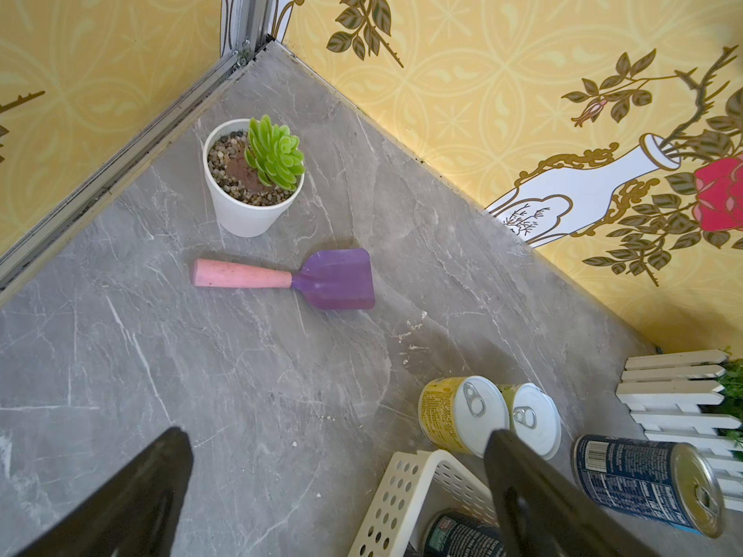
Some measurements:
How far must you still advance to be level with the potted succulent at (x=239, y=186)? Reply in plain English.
The potted succulent at (x=239, y=186) is 9 inches ahead.
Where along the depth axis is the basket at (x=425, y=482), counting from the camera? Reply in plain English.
10 inches or so.
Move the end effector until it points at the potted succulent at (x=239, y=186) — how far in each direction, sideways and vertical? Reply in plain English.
Needs 3 inches to the left and 1 inch up to point at the potted succulent at (x=239, y=186).
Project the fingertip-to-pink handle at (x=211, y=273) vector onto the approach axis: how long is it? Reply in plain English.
8 inches ahead.
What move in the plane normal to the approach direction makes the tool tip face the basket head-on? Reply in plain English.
3 inches to the right and 7 inches down, roughly.
